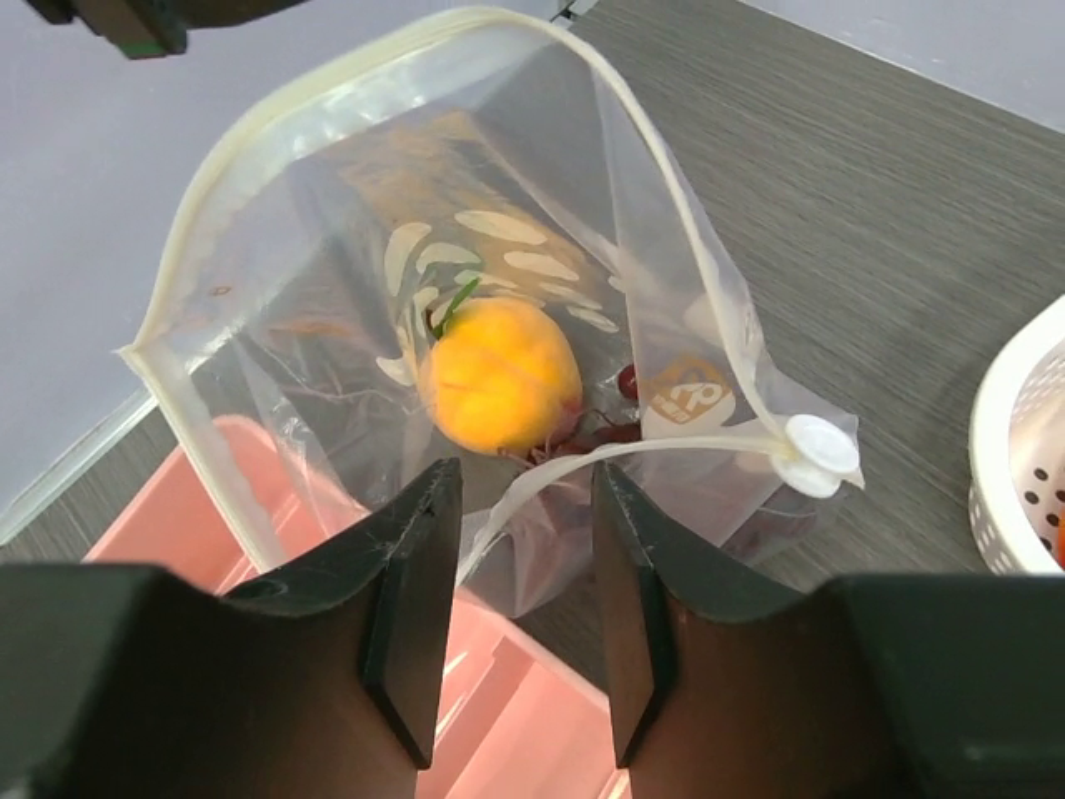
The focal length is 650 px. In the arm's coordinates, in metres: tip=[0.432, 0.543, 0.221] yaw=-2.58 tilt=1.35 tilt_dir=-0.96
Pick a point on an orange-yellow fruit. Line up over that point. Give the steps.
Orange-yellow fruit: pixel (500, 377)
Spot straight below the gripper: (617, 609)
Offset right in the image ≈ -0.038 m
Offset up in the image ≈ 0.089 m
Image right, in the arm's axes = (cos(yaw), sin(yaw)) = (cos(-2.58), sin(-2.58)) = (-0.846, -0.533)
Image up, in the arm's axes = (-sin(yaw), cos(yaw)) = (0.533, -0.846)
Move = offset right × image right + offset up × image up = -0.038 × (-0.846, -0.533) + 0.089 × (0.533, -0.846) = (0.080, -0.055) m
Goal = tip + move = (0.432, 0.543) + (0.080, -0.055) = (0.512, 0.488) m
Length of the move = √(0.080² + (-0.055)²) = 0.097 m
Already lined up (within 0.02 m)? 0.097 ≥ 0.02, so no
